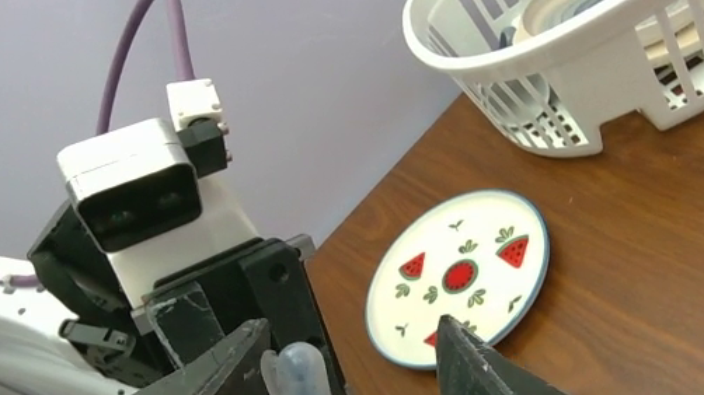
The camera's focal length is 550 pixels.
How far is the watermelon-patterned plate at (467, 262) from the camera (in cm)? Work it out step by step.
Real size ≈ 20.4 cm
Edges: (366, 324), (546, 234)
Apparent size = √((546 - 366)² + (324 - 234)²) = 201 px
Depth = focal length · real size / apparent size = 550 · 20.4 / 201 = 55.8 cm
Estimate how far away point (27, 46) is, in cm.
58.1
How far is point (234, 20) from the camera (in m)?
0.651
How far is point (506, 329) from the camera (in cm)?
46.2
